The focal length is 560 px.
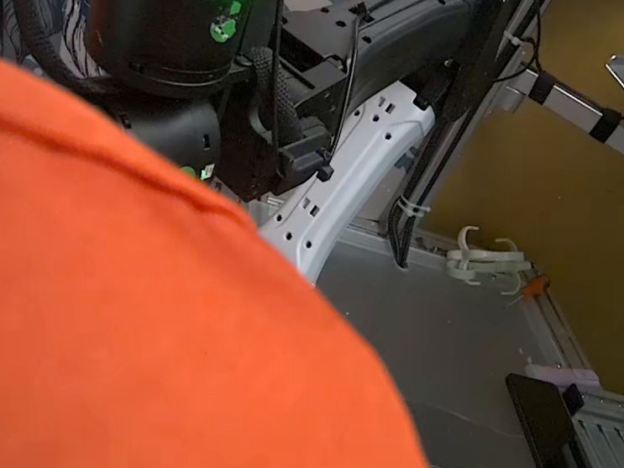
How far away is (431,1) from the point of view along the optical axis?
14.68 inches

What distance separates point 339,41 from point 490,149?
57.5cm

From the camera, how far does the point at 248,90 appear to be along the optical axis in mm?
245

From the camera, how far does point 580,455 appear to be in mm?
704

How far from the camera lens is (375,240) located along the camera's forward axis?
2.839 feet

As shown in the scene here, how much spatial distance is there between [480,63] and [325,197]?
160 mm

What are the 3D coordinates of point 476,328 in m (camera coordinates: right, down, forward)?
(0.231, 0.118, 0.814)

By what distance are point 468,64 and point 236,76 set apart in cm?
26.6

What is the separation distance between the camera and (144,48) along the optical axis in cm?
19.4

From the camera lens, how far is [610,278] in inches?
41.91

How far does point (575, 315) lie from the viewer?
1.124 metres

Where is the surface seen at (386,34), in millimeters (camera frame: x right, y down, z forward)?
(46, -115, 332)

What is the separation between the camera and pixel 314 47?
301mm

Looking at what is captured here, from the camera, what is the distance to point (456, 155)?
0.785 m

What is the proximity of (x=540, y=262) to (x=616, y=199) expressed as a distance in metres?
0.160

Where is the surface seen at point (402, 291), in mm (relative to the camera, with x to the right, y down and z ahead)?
(127, 69, 807)
